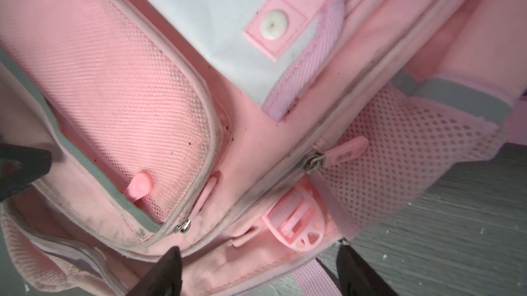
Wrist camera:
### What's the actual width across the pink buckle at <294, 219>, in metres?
0.032 metres

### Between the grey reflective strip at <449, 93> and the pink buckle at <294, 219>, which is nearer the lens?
The grey reflective strip

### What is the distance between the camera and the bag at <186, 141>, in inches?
4.7 inches

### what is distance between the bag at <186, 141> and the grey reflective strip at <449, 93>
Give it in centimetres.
13.5 centimetres

